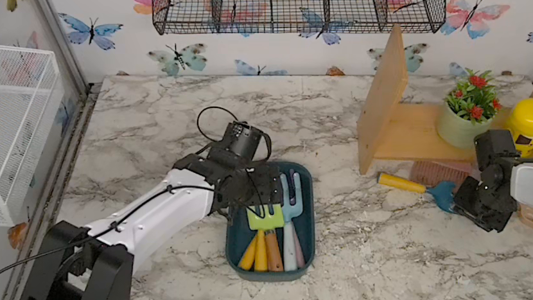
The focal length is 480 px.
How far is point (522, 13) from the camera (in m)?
1.111
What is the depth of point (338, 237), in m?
0.969
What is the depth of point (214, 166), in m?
0.669
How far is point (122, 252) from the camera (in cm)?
48.3
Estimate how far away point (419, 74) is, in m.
1.249
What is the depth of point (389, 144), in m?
1.016
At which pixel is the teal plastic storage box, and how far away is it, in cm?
(239, 233), 95.8 cm
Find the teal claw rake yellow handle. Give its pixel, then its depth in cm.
(261, 241), 92.0 cm
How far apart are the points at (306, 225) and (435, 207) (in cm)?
27.8
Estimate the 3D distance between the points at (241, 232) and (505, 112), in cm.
57.3
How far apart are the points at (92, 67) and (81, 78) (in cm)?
4.0
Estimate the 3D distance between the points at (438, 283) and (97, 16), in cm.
93.1
